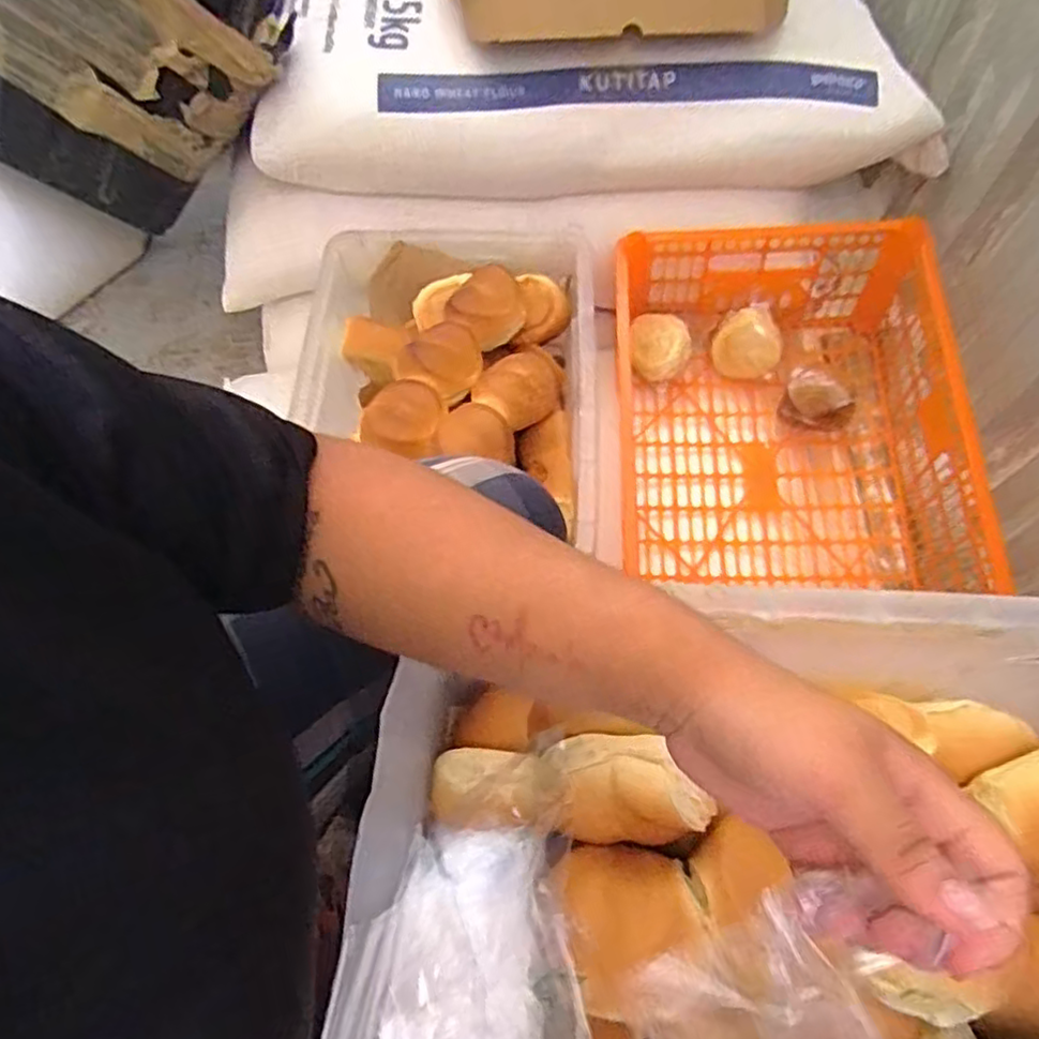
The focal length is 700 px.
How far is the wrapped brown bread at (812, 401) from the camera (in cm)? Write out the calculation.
Opposite edges: (779, 403), (854, 403)
Actual size ≈ 8.2 cm
Size in pixels = 854 - 779 = 75 px
Distance from the camera = focal length · actual size / size in pixels = 700 · 8.2 / 75 = 76.5 cm
